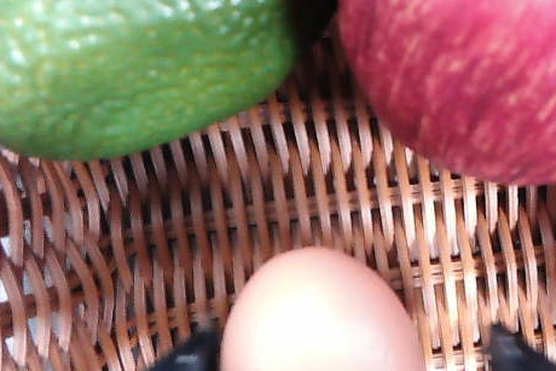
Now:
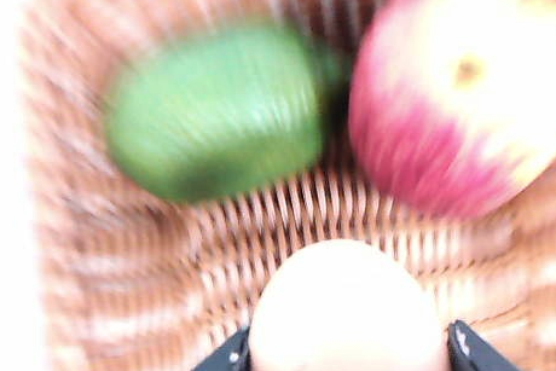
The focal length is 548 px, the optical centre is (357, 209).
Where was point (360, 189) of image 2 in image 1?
[363, 128]
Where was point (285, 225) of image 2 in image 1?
[245, 187]
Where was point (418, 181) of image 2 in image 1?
[478, 124]
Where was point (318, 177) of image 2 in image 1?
[294, 110]
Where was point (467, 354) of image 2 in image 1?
on the gripper
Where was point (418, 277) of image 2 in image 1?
[452, 262]
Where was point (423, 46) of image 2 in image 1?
out of view
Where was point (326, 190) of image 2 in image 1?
[308, 131]
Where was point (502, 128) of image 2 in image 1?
out of view
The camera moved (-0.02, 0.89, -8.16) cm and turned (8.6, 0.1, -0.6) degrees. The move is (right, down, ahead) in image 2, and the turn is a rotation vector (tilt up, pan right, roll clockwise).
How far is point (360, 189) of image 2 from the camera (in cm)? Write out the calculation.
Match in image 1: (363, 128)
Lens distortion: small
With the camera's turn undone = (363, 128) rotated by (-8.6, -0.1, 0.6) degrees = (362, 211)
Shift in y = 211 - 189 = 22 px
Pixels from centre = 211 - 209 = 2 px
Depth = (focal length * move down - pixels from centre * move ahead) / shift = (548 * 0.89 - 2 * (-8.16)) / 22 = (487.72 - (-16.32)) / 22 = 504.04 / 22 = 22.9 cm
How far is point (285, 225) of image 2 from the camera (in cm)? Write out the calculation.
Match in image 1: (245, 187)
Lens distortion: small
With the camera's turn undone = (245, 187) rotated by (-8.6, -0.1, 0.6) degrees = (243, 268)
Shift in y = 268 - 225 = 43 px
Pixels from centre = 268 - 209 = 59 px
Depth = (focal length * move down - pixels from centre * move ahead) / shift = (548 * 0.89 - 59 * (-8.16)) / 43 = (487.72 - (-481.44)) / 43 = 969.16 / 43 = 22.5 cm
